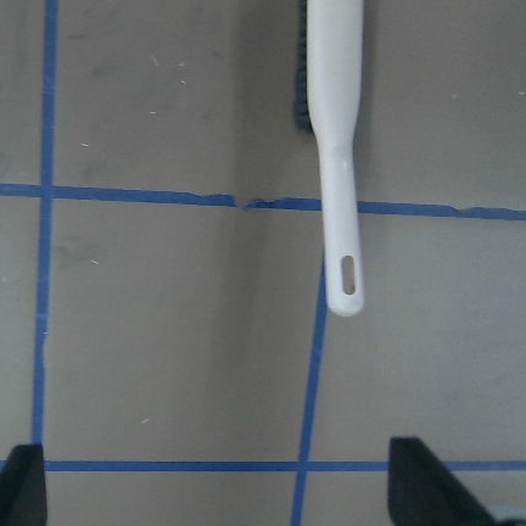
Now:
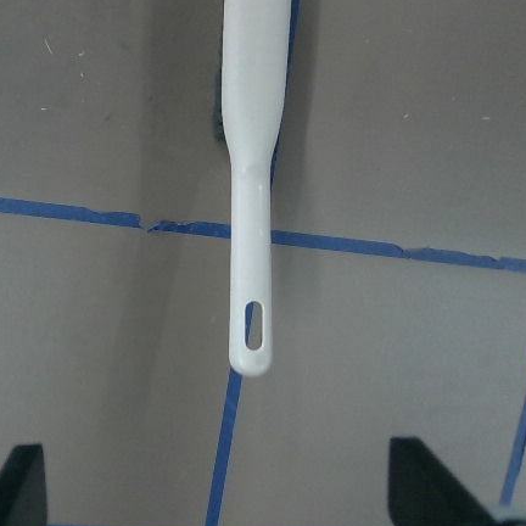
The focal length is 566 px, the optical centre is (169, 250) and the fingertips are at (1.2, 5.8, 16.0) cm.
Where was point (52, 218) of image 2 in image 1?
[163, 203]
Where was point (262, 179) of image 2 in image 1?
[346, 157]
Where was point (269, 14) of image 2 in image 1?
[347, 19]
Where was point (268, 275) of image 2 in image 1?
[357, 234]
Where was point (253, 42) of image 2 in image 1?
[335, 43]
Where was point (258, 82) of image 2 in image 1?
[340, 76]
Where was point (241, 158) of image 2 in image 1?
[327, 140]
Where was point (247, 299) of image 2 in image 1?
[341, 254]
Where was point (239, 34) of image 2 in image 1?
[322, 36]
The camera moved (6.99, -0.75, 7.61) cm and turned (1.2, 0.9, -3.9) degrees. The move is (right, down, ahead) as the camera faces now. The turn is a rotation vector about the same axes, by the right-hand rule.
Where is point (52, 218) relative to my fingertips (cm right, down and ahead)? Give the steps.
Match in image 1: (163, 203)
Lens distortion: small
Without the rotation = (163, 203) rotated by (-1.2, -0.9, 3.9) degrees = (157, 214)
Shift in x = 157 - 52 = 105 px
Pixels from centre = 157 - 169 = -12 px
Depth = (focal length * move right - pixels from centre * move ahead) / shift = (566 * 6.99 - (-12) * 7.61) / 105 = (3956.34 - (-91.32)) / 105 = 4047.66 / 105 = 38.5 cm
Right of the camera = (x - centre x) * depth / focal length = (52 - 169) * 38.5 / 566 = -8.0 cm
Down from the camera = (y - centre y) * depth / focal length = (218 - 250) * 38.5 / 566 = -2.2 cm
From the fingertips = (right, down, depth) - fingertips = (-8.0, -2.2, 38.5) - (1.2, 5.8, 16.0) = (-9.2, -8.0, 22.5) cm
Between the fingers? no
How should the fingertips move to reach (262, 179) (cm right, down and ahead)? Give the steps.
Match in image 1: (346, 157)
Lens distortion: small
Without the rotation = (346, 157) rotated by (-1.2, -0.9, 3.9) degrees = (341, 181)
Shift in x = 341 - 262 = 79 px
Pixels from centre = 341 - 169 = 172 px
Depth = (focal length * move right - pixels from centre * move ahead) / shift = (566 * 6.99 - 172 * 7.61) / 79 = (3956.34 - 1308.92) / 79 = 2647.42 / 79 = 33.5 cm
Right of the camera = (x - centre x) * depth / focal length = (262 - 169) * 33.5 / 566 = 5.5 cm
Down from the camera = (y - centre y) * depth / focal length = (179 - 250) * 33.5 / 566 = -4.2 cm
From the fingertips = (right, down, depth) - fingertips = (5.5, -4.2, 33.5) - (1.2, 5.8, 16.0) = (4.3, -10.0, 17.5) cm
Between the fingers? no
